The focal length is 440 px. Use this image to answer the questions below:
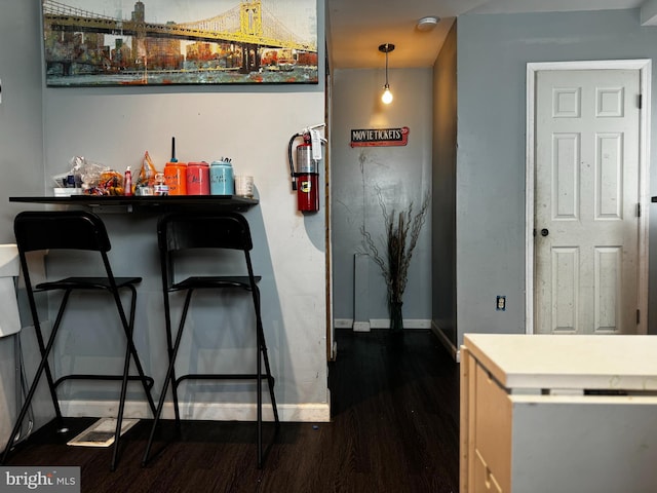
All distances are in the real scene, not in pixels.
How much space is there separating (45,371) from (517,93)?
3.50 meters

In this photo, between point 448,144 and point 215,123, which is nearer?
point 215,123

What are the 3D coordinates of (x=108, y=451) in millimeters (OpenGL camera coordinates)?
(-1011, -940, -2020)

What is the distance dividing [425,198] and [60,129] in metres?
3.23

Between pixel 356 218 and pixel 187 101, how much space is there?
2493 millimetres

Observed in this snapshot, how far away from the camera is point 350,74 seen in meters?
4.50

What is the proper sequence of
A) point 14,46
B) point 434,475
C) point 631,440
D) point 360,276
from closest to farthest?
point 631,440
point 434,475
point 14,46
point 360,276

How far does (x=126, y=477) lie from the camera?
1.81m

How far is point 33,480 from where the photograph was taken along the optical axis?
1771 mm

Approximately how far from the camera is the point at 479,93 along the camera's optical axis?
10.9 ft

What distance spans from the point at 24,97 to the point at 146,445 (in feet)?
5.99

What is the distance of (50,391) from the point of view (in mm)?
2273

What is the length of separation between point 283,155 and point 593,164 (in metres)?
2.41

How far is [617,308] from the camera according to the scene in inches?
130

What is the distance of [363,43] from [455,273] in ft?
7.08

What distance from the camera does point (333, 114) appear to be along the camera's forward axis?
4.45 meters

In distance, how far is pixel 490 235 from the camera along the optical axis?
3.37 metres

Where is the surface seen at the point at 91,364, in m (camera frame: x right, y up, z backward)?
(-1.28, -0.64, -2.38)

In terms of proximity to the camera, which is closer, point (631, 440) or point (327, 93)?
point (631, 440)

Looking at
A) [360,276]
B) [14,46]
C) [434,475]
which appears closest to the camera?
[434,475]

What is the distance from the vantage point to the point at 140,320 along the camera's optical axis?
2.36m

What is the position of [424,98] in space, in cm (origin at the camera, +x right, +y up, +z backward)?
(97, 150, -445)

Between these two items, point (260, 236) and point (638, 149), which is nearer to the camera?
point (260, 236)
